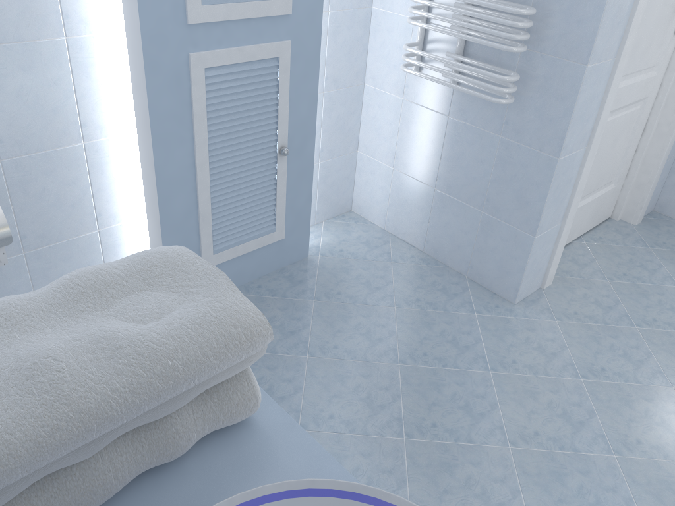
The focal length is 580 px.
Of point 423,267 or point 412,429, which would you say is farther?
point 423,267

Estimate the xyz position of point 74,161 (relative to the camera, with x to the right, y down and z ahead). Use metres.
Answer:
(-0.86, -0.30, 1.92)

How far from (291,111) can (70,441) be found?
6.04ft

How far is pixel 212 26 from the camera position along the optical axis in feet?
5.98

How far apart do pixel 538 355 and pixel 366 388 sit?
0.70 metres

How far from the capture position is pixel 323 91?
254 centimetres

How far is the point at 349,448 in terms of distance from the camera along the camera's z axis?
1.79 metres

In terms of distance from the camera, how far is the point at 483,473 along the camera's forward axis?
1.75m

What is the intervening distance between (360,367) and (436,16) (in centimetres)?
130

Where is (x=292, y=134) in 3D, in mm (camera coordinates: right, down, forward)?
(-174, -457, 2259)

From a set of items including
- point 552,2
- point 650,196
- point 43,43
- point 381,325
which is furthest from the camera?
point 650,196

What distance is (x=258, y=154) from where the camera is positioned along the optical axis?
218 cm

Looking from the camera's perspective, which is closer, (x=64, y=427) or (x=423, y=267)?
(x=64, y=427)

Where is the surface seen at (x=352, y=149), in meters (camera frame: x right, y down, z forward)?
(0.08, -0.51, 2.85)

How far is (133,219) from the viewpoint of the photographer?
7.14 feet

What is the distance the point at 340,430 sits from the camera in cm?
184

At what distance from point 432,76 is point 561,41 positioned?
1.57 feet

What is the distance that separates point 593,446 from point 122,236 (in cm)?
178

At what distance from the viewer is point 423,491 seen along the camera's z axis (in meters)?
1.68

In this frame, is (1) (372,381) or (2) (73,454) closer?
(2) (73,454)

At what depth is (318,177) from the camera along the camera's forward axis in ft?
9.08

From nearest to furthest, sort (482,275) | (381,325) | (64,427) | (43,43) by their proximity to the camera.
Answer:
(64,427) → (43,43) → (381,325) → (482,275)

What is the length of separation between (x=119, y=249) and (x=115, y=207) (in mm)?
175
